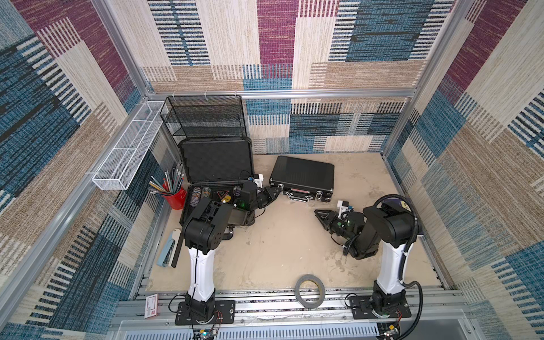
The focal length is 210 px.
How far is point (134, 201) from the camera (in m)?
0.867
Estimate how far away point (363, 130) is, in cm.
115.9
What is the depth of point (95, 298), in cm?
67.7
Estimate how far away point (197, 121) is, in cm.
110.3
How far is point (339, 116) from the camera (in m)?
1.088
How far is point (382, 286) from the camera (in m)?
0.655
